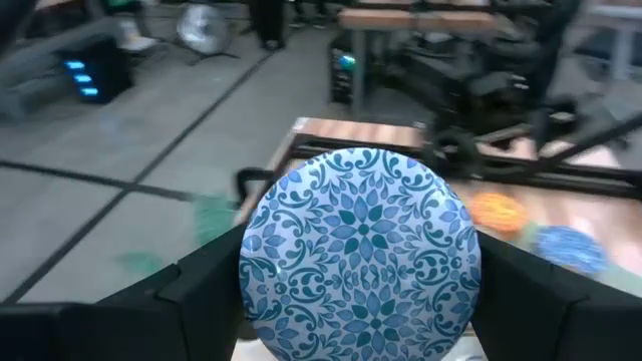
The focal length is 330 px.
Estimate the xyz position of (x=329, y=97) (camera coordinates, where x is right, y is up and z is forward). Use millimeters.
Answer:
(57, 768, 2910)

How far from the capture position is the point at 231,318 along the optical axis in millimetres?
84

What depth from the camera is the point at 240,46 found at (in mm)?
4228

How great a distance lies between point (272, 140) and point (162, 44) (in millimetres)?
2631

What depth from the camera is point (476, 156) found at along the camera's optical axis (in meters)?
0.492

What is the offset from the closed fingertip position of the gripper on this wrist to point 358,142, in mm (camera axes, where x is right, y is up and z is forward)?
(87, 130, 782)

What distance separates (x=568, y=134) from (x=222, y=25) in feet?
12.643

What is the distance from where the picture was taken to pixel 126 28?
11.533 ft

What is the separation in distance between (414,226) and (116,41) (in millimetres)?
4021

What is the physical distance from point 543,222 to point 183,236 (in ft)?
5.499

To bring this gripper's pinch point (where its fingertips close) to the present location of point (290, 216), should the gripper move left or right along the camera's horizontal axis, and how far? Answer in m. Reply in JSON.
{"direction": "left", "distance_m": 0.018}

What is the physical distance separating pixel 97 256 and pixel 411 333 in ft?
6.701

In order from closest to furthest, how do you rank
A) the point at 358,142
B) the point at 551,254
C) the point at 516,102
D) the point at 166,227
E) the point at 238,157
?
1. the point at 551,254
2. the point at 516,102
3. the point at 358,142
4. the point at 166,227
5. the point at 238,157

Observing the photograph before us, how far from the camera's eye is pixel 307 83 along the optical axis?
3.223m

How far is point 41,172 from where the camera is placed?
7.612ft

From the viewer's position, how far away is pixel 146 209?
1.955m

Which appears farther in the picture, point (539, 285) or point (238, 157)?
point (238, 157)

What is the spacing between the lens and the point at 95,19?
9.599ft

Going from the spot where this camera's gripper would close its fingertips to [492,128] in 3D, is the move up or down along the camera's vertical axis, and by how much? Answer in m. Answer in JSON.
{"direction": "up", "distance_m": 0.105}

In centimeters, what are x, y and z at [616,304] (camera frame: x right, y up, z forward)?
(5.1, -2.1, 5.6)

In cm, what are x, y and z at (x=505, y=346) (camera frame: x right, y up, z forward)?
(4.3, -3.9, 7.7)

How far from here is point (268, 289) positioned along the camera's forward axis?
0.263ft

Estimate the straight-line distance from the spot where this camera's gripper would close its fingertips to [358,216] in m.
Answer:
0.031

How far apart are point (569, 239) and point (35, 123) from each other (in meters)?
3.889

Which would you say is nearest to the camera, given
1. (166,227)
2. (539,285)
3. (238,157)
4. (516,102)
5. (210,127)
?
(539,285)

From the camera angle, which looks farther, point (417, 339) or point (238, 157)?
point (238, 157)

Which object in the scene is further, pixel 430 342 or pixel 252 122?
pixel 252 122
